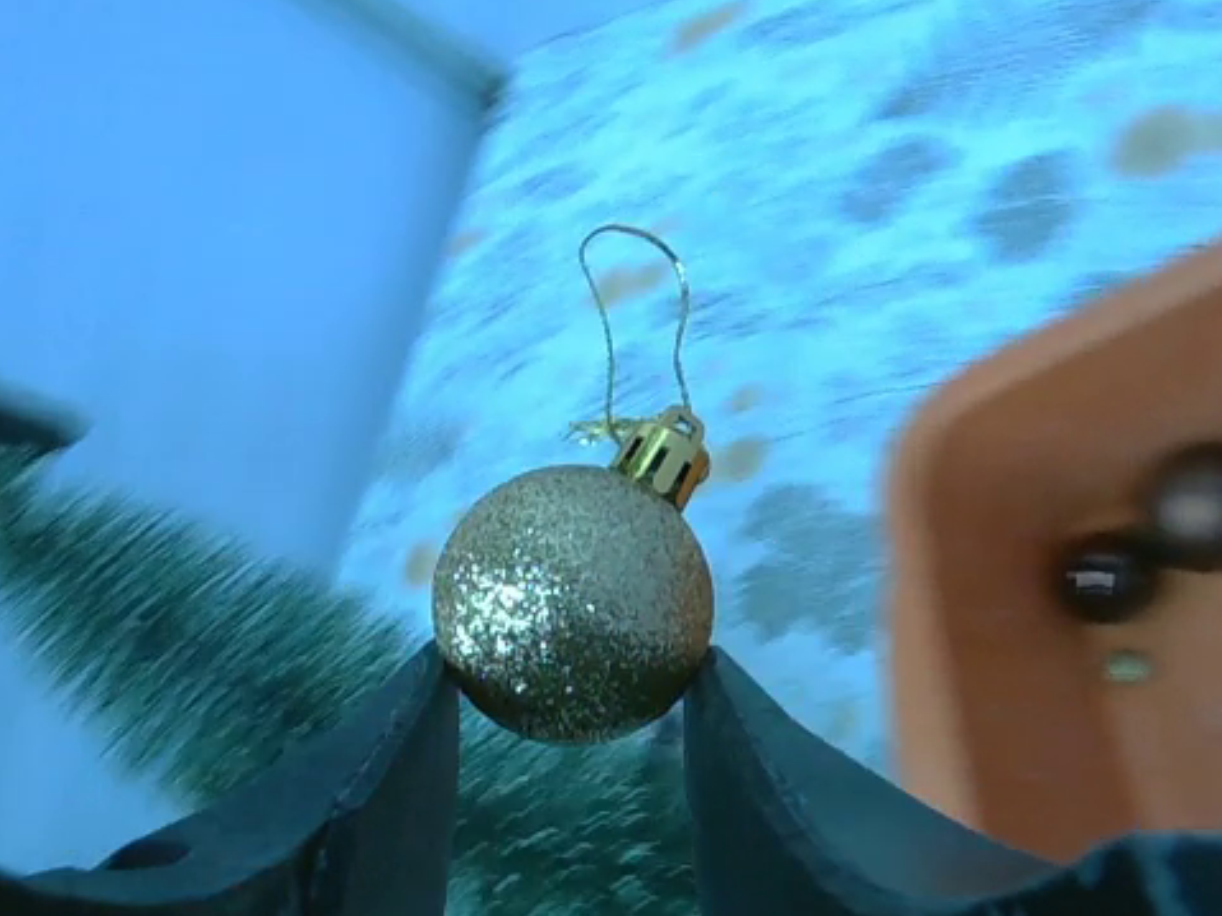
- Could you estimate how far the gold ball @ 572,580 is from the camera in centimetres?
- About 11.9 centimeters.
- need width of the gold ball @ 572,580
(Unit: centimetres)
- About 3.6 centimeters.
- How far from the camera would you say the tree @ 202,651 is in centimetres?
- About 31.2 centimeters.
